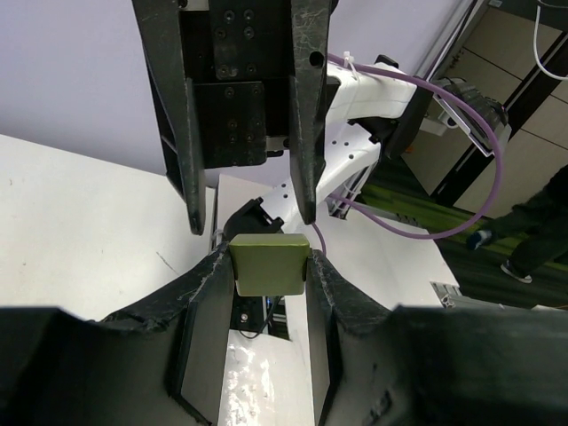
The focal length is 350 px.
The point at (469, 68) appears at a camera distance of 3304 mm.
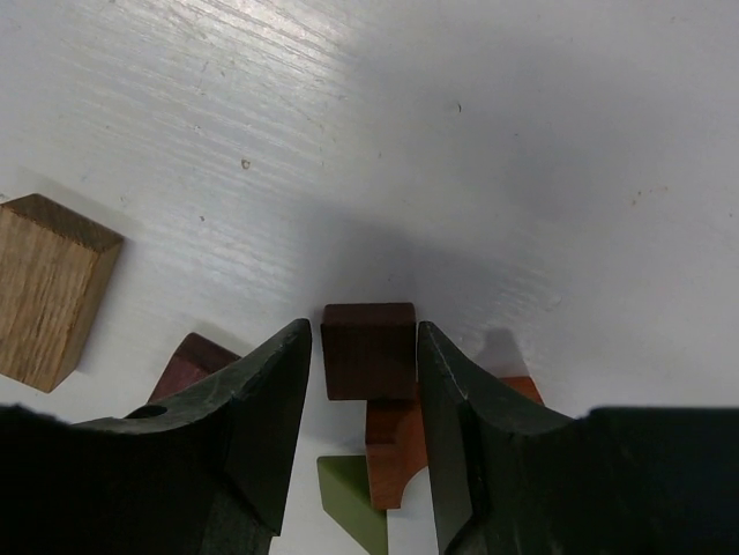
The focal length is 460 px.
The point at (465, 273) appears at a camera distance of 149 mm.
